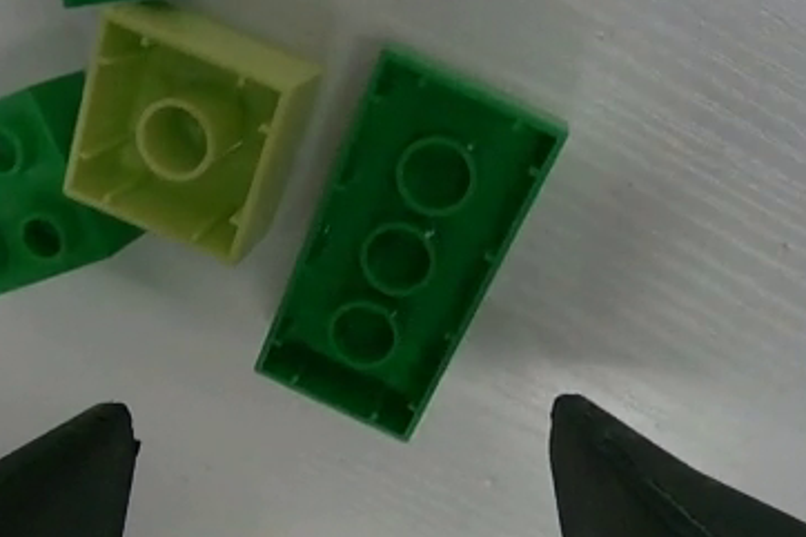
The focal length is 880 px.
Operator: If a spotlight sweeping sideways lit the yellow-green lego located at (192, 123) first and then the dark green lego located at (444, 161), which way was it moving, left or right?
Robot: right
Operator: If a laser pointer held at the dark green lego located at (444, 161) put its dot on the yellow-green lego located at (192, 123), in which direction across the image was it shining, left or right?
Robot: left
